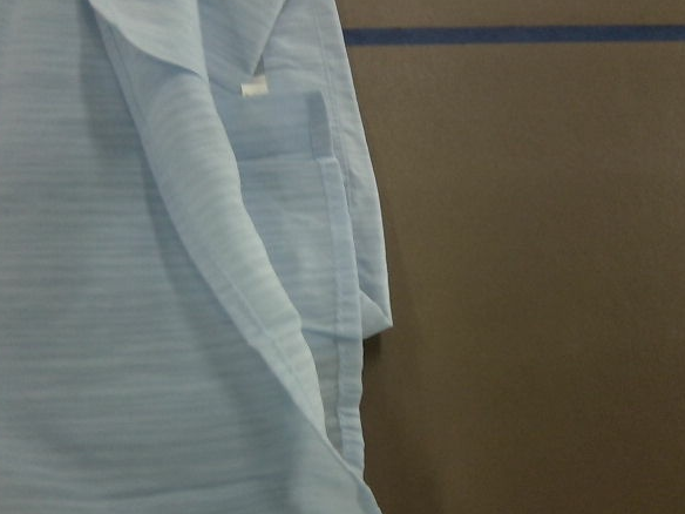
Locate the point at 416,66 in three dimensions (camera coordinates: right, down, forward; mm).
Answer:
(36, -93, 264)

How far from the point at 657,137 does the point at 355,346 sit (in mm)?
183

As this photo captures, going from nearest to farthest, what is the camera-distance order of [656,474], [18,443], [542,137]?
[18,443] < [656,474] < [542,137]

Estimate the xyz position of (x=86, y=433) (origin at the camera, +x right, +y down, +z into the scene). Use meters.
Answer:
(-0.094, 0.064, 0.198)

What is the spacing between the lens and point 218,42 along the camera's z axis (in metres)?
0.25

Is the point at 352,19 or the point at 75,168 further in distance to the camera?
the point at 352,19

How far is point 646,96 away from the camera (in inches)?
10.73

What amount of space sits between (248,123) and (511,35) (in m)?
0.14

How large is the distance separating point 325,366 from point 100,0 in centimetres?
18.8

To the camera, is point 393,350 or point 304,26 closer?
point 393,350

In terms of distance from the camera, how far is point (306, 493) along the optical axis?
204mm

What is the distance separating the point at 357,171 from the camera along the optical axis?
242 mm

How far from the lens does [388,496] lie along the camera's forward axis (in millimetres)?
207

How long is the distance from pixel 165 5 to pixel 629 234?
235mm

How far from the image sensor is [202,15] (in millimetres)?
257

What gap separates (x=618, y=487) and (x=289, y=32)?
0.24 m

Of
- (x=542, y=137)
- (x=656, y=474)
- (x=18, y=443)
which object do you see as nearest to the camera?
(x=18, y=443)

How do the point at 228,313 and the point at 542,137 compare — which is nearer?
the point at 228,313

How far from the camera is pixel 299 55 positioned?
256 mm

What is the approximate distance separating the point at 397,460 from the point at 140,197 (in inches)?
5.89

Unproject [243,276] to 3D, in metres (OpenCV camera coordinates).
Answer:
(-0.039, 0.008, 0.214)

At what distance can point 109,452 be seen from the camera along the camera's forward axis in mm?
198

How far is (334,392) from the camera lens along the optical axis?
0.706 feet
